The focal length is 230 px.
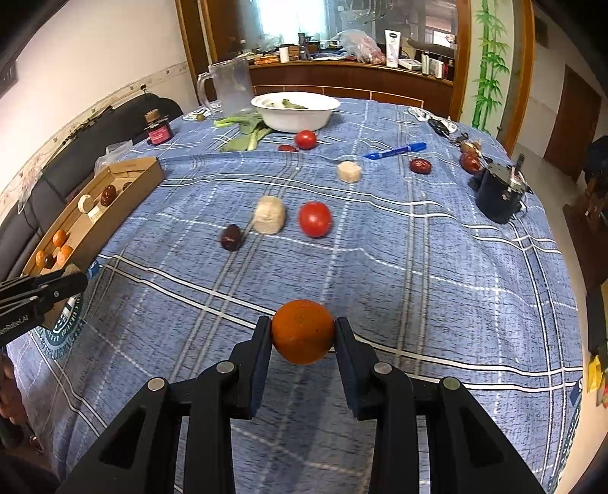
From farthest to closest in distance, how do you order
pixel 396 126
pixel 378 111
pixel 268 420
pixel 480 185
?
pixel 378 111 → pixel 396 126 → pixel 480 185 → pixel 268 420

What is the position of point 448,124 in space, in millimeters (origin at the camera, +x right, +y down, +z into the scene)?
(334, -310, 379)

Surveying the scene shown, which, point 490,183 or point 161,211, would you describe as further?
point 161,211

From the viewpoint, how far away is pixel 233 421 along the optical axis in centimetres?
11.9

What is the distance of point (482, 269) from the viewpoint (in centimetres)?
16.3

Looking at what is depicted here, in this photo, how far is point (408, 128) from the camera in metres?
0.352

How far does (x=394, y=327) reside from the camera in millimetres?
152

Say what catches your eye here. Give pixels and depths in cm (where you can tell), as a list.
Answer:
- glass mug (230, 86)
- white bowl (295, 108)
- orange (303, 331): 10.5 cm
- dark date (231, 238): 20.0 cm
- small jar (159, 129): 40.6 cm
- white chunk (270, 215): 20.2 cm

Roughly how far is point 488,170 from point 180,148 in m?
0.515

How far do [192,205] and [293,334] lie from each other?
0.220 meters

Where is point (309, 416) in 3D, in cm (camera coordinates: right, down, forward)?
(0.5, 9.4, 12.0)

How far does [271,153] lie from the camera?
0.290 metres

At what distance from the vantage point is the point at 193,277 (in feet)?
0.631

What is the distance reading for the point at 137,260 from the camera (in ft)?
0.685

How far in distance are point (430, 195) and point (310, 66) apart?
2.795ft

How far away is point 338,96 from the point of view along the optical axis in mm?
754

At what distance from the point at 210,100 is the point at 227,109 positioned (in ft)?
4.025

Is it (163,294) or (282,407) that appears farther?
(163,294)
